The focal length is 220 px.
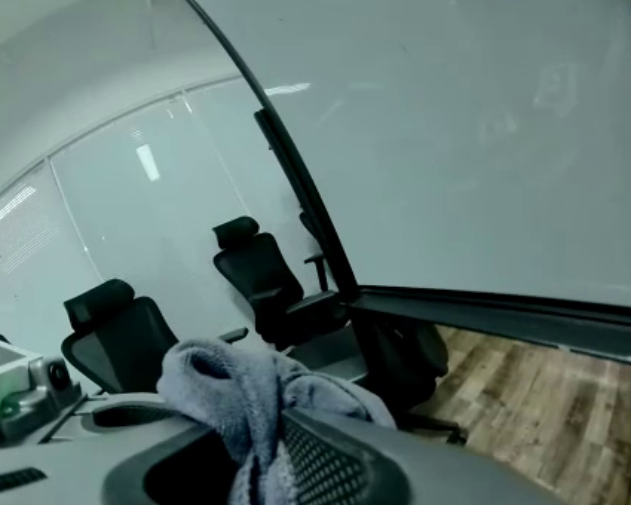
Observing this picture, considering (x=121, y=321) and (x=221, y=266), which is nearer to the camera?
(x=121, y=321)

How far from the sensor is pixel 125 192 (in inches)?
35.18

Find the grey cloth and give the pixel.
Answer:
(226, 382)

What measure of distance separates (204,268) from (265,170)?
2.212 feet

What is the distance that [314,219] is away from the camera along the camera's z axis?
0.934 ft

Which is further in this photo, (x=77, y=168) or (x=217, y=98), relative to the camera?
(x=217, y=98)

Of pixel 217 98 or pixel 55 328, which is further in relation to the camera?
pixel 217 98

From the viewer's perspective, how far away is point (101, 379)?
391 millimetres

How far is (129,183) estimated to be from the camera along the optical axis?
910 mm

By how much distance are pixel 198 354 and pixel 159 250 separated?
3.720ft

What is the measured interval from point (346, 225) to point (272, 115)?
6.22 inches

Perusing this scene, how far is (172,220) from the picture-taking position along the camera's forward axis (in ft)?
3.303

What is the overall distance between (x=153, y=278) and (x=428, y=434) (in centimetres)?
131.5

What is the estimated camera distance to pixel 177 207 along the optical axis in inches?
40.43

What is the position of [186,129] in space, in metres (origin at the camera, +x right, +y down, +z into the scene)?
(-0.684, -0.732, 1.096)

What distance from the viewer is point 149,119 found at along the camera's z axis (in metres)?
0.989

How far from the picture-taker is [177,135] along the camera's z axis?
3.497 ft

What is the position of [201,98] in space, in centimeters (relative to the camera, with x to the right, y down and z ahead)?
(-63.0, -97.6, 116.4)
